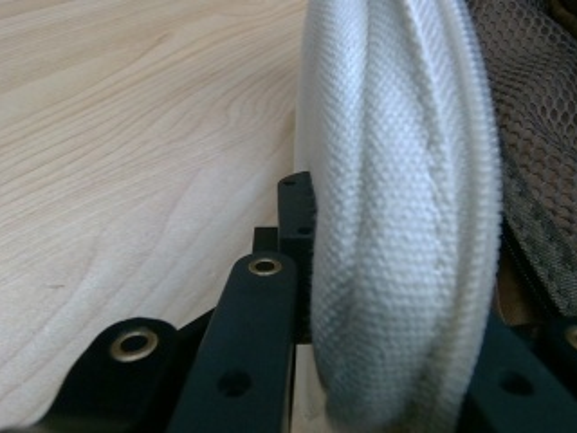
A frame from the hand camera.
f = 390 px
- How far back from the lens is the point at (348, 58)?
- 0.073 m.
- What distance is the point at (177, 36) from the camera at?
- 0.250 m.
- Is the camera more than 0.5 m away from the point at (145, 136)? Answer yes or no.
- No.
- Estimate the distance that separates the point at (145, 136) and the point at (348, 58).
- 0.158 m.
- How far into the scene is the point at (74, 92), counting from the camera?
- 0.210 m.
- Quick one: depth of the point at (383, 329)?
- 0.062 m.
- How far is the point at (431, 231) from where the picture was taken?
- 0.062 m.
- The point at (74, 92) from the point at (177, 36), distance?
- 0.077 m.
